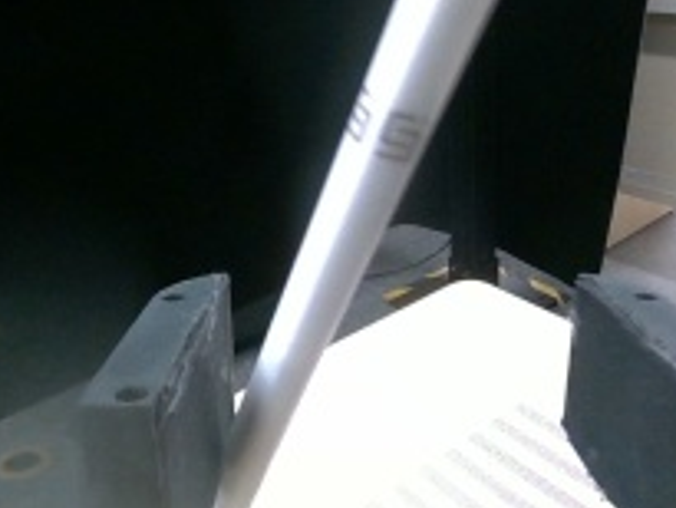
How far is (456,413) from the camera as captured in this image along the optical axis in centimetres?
50.7

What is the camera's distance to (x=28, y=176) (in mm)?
1217

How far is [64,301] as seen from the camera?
134.7 cm

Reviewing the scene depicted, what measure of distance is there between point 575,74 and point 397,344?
0.967 m

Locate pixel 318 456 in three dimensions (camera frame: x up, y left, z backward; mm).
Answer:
(-138, 13, -482)

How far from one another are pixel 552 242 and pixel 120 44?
959 millimetres

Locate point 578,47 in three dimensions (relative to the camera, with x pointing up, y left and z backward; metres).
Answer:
(0.381, -0.447, -1.337)

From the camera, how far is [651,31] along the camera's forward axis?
1.583 meters

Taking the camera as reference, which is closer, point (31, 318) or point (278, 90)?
point (31, 318)

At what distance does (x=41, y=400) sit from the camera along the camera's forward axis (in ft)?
4.550

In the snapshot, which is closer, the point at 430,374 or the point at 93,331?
the point at 430,374

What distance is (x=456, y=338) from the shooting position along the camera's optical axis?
590mm

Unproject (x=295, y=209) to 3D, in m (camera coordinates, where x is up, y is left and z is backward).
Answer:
(0.100, 0.096, -1.634)

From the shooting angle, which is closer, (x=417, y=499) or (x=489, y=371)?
(x=417, y=499)

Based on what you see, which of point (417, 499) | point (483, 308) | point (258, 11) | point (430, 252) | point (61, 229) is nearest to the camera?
point (417, 499)

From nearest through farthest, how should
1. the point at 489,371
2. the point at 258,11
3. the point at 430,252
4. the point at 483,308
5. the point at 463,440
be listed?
the point at 463,440 → the point at 489,371 → the point at 483,308 → the point at 258,11 → the point at 430,252

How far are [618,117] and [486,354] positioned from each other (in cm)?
91.8

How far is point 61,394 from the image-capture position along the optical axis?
1.413 m

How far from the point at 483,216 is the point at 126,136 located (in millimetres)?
835

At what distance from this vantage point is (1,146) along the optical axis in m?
1.172

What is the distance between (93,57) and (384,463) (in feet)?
3.243

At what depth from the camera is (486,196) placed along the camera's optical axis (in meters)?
1.674

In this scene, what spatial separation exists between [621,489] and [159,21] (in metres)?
1.311
